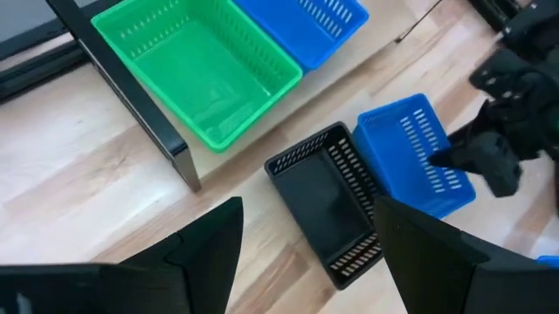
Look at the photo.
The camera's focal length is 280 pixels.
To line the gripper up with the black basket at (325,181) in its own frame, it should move 0.05 metres right and 0.10 metres down.
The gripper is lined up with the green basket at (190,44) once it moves 0.11 metres left and 0.07 metres up.
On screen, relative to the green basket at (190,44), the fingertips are lower.
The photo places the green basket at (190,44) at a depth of 0.31 metres.
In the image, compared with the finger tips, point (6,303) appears lower.
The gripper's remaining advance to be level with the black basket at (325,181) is 0.25 metres.
